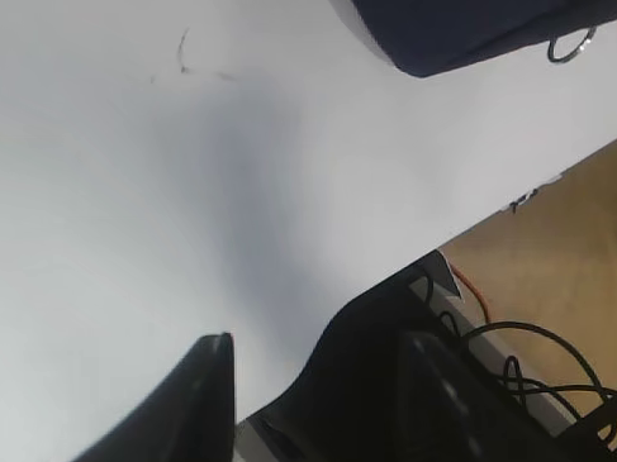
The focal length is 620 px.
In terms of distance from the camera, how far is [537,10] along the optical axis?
0.790ft

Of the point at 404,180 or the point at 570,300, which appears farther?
the point at 570,300

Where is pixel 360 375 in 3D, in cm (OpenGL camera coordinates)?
(6.2, -17.3, -75.2)

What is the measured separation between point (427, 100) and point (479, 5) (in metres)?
0.087

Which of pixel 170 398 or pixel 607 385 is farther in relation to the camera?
pixel 607 385

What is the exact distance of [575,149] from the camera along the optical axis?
0.375 meters

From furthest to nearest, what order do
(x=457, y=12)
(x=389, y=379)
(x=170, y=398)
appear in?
(x=389, y=379)
(x=457, y=12)
(x=170, y=398)

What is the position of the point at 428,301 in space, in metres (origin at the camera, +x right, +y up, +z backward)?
(0.179, -0.105, -0.930)

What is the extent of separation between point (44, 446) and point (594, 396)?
51.7 cm

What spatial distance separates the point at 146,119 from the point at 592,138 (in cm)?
26.2

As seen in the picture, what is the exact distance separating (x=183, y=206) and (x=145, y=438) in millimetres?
232

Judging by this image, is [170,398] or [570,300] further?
[570,300]

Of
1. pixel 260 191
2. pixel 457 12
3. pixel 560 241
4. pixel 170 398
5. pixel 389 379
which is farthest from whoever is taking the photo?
pixel 560 241

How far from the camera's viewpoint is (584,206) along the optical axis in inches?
51.45

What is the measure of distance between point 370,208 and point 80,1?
0.571 ft

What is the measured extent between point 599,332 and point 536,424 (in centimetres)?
79.4

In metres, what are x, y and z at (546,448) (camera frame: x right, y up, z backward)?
(0.030, -0.028, -0.081)

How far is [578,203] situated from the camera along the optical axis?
130.1 cm

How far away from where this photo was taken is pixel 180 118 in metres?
0.302

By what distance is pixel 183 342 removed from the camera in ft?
1.027

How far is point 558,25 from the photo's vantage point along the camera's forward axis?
0.806 feet

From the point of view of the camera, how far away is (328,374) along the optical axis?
76.2cm

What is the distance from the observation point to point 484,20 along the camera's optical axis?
0.860 feet
